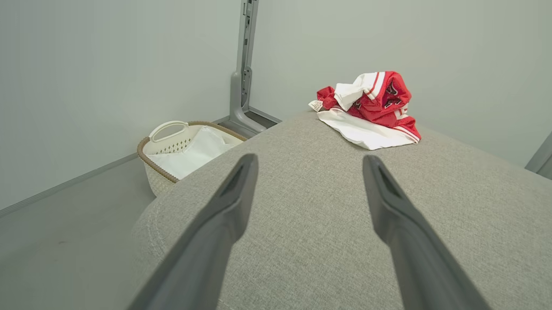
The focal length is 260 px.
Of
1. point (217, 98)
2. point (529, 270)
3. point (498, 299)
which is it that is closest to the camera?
point (498, 299)

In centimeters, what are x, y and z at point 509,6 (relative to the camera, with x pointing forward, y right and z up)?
(53.6, 55.5, 35.5)

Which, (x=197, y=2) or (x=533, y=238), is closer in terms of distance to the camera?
(x=533, y=238)

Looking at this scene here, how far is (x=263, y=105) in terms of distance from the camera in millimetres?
1079

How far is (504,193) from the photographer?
322 mm

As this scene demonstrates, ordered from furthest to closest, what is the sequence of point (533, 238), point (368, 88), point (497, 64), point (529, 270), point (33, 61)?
point (497, 64), point (33, 61), point (368, 88), point (533, 238), point (529, 270)

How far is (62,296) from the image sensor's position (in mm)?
505

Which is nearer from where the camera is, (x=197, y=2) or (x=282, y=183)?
(x=282, y=183)

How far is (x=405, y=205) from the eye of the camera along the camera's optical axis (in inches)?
2.95

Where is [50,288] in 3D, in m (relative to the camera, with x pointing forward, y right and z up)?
(0.512, -0.425, -0.252)

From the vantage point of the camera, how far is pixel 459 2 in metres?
0.590

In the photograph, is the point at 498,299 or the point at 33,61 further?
the point at 33,61

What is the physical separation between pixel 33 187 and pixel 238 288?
599 mm

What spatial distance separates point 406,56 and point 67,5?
78.7 cm

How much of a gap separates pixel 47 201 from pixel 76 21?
1.298ft

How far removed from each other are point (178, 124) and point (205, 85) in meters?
0.165

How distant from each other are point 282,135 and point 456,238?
0.258 meters

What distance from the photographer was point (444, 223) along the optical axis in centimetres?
26.7

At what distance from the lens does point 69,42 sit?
1.671ft

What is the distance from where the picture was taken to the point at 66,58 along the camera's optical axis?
51.7 centimetres

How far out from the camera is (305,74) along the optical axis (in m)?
0.917

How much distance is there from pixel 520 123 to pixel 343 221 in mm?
693

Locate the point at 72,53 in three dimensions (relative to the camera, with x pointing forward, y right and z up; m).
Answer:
(0.523, -0.394, 0.197)
